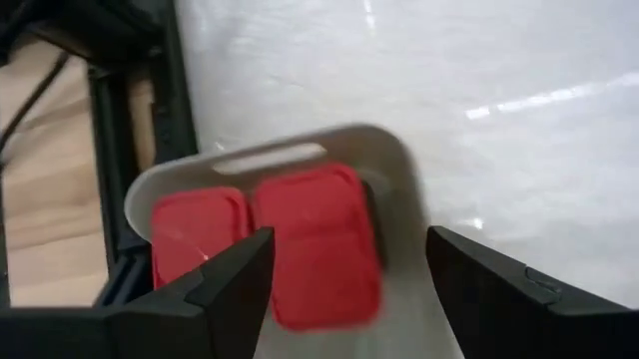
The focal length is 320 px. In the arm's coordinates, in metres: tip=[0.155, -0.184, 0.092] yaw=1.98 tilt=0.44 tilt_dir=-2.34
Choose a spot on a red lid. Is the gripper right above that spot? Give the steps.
Red lid: at (310, 203)
Where the gripper would land: (357, 232)
Offset right in the picture ≈ -0.020 m
Offset up in the picture ≈ 0.011 m
Picture right, in the arm's axes = (cos(yaw), sin(yaw)) = (cos(1.98), sin(1.98)) = (-0.398, 0.917)
Picture up, in the arm's axes = (-sin(yaw), cos(yaw)) = (-0.917, -0.398)
Move = offset right * picture right + offset up * picture up = -0.020 * (-0.398, 0.917) + 0.011 * (-0.917, -0.398) = (-0.002, -0.023) m
Goal = tip + move = (0.155, -0.184) + (-0.002, -0.023) = (0.153, -0.207) m
Distance to move = sqrt((-0.002)^2 + (-0.023)^2) = 0.023 m
Lined up (within 0.02 m)? 0.023 >= 0.02, so no
